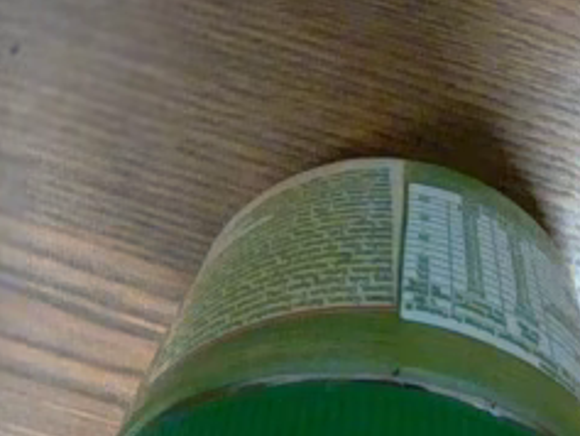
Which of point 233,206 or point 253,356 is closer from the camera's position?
point 253,356

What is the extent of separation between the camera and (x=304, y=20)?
0.406 ft

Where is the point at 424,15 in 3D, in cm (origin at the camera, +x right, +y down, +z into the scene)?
(2.0, -3.0, 12.1)

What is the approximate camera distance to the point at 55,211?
0.146 m

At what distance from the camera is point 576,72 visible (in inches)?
4.74

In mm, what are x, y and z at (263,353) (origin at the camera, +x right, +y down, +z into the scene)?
(-3, 14, 82)

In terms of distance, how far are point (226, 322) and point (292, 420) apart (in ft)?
0.072

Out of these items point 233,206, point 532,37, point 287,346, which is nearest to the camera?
point 287,346

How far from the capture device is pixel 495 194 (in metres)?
0.124

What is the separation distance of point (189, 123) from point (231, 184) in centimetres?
1.2

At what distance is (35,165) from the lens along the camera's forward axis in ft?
0.468

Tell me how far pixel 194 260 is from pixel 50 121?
34mm

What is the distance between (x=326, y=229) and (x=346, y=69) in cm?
3.4

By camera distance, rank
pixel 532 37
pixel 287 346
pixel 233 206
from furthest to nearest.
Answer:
pixel 233 206
pixel 532 37
pixel 287 346

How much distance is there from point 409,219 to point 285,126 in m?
0.036

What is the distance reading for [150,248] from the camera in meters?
0.147

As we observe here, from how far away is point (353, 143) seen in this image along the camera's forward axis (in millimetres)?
131

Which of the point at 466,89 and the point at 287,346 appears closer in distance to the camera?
the point at 287,346

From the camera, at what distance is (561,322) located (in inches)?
3.98

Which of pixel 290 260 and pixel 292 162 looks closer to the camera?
pixel 290 260

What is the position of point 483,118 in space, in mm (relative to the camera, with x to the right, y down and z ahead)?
(31, -16, 126)

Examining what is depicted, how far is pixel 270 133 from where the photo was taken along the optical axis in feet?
0.436

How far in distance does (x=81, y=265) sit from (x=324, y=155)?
0.052 meters
